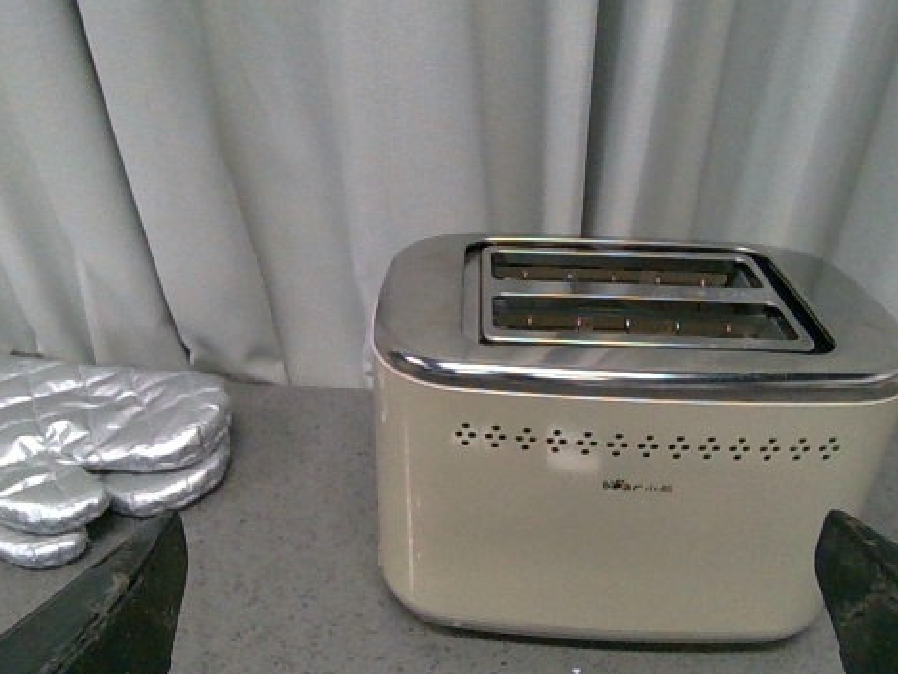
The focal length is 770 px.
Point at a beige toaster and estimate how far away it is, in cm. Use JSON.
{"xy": [626, 427], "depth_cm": 33.1}
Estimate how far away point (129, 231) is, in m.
0.564
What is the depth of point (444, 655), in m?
0.414
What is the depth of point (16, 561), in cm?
46.0
